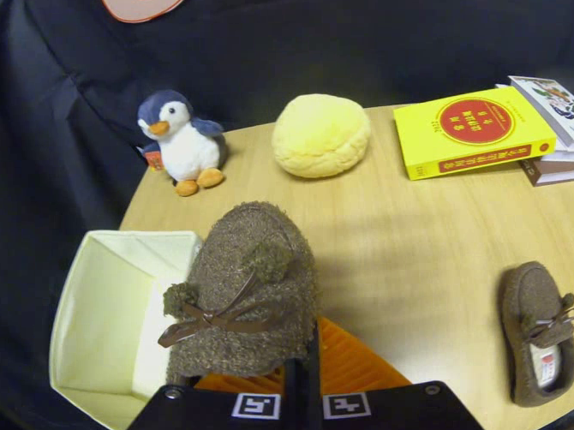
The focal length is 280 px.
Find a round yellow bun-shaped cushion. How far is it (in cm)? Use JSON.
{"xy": [320, 135], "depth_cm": 41.2}
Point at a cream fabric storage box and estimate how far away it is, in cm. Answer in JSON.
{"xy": [107, 313], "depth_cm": 29.6}
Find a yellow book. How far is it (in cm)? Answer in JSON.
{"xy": [471, 135], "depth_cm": 38.7}
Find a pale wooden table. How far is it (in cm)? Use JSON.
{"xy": [433, 263], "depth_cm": 34.7}
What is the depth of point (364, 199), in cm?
44.0
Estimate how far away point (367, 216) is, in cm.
41.9
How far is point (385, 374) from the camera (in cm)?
8.1
